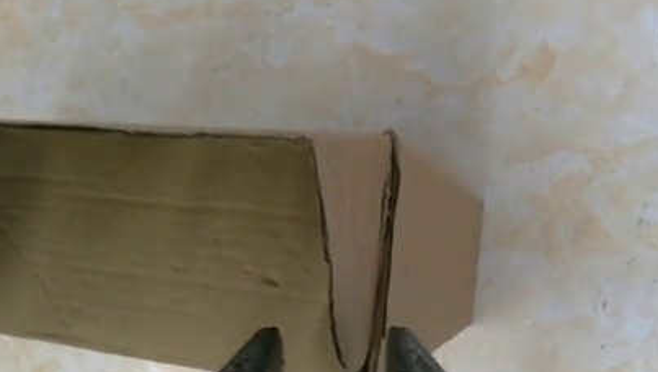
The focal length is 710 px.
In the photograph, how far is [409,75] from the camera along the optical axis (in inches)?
14.13

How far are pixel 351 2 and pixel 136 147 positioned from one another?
0.22 metres

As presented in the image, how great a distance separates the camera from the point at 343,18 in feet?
1.23

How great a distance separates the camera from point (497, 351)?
0.33m

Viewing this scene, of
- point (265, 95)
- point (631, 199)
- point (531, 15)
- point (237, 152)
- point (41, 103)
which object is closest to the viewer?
point (237, 152)

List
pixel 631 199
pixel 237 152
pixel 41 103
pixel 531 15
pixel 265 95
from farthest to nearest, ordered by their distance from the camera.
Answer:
1. pixel 41 103
2. pixel 265 95
3. pixel 531 15
4. pixel 631 199
5. pixel 237 152

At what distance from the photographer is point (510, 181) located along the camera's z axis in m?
0.34

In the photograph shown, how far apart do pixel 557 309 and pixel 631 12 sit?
14.2 centimetres

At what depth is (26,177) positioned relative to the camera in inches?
7.74

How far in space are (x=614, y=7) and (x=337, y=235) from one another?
9.45 inches

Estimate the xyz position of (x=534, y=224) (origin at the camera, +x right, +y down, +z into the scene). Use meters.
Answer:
(0.097, 0.018, 0.330)

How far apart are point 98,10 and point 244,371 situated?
360mm

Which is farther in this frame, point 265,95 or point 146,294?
point 265,95

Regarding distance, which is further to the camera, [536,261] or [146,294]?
[536,261]

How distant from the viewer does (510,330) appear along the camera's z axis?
0.33 meters

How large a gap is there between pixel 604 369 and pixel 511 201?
3.48 inches

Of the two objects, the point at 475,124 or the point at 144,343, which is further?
the point at 475,124

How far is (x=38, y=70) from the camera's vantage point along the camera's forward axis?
0.43m

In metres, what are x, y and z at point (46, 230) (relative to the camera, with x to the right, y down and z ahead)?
(-0.076, 0.012, 0.194)

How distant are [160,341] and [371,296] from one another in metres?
0.06

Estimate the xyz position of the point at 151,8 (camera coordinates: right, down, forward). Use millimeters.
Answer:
(-100, -100, 413)

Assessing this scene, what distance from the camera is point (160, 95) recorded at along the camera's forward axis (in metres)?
0.40

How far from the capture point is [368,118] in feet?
1.19
